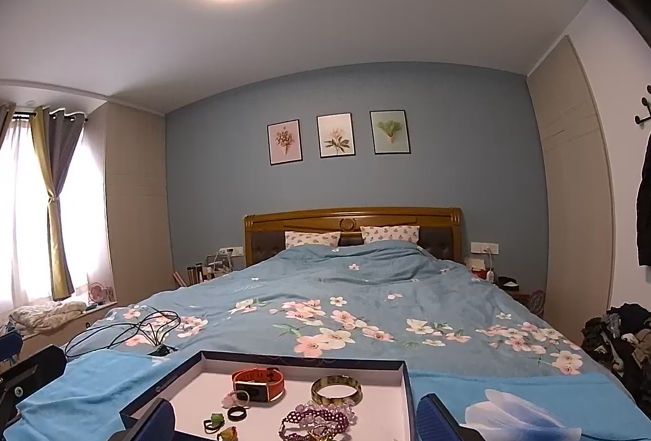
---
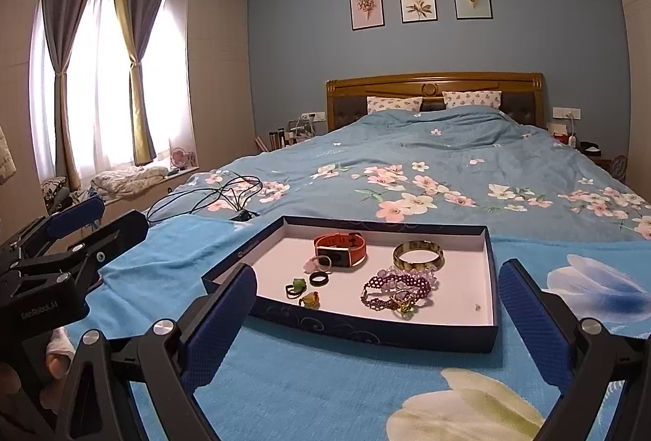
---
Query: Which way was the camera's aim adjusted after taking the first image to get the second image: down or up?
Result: down
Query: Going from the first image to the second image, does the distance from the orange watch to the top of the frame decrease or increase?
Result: decrease
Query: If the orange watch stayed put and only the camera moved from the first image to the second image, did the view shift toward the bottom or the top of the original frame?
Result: the bottom
